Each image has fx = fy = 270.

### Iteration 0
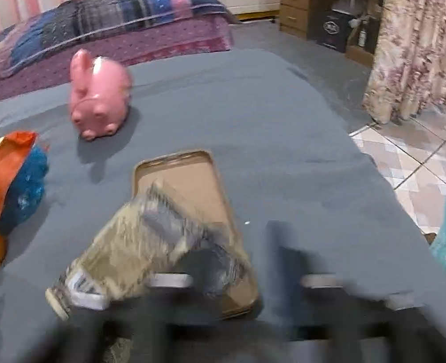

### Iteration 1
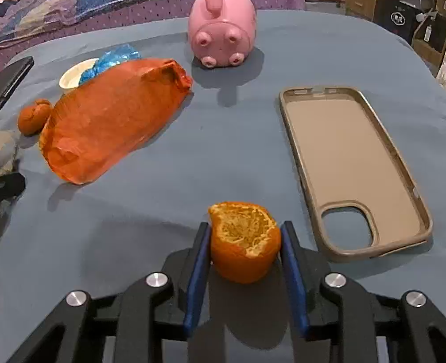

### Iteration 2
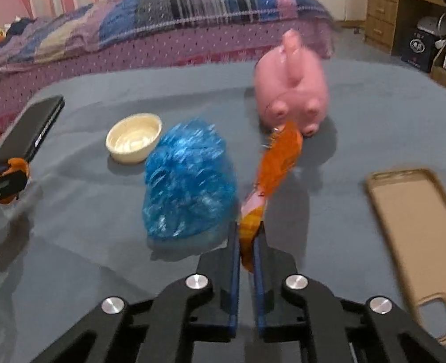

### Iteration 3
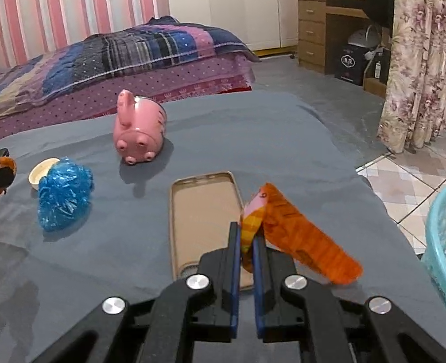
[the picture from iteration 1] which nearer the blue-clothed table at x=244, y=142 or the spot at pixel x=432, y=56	the blue-clothed table at x=244, y=142
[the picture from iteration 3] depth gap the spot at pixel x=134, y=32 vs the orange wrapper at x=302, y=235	156 cm
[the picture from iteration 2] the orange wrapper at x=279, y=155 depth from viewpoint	12 cm
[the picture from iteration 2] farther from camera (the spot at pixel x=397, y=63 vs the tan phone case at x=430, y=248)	the spot at pixel x=397, y=63
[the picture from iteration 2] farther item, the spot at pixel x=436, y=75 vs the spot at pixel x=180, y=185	the spot at pixel x=436, y=75
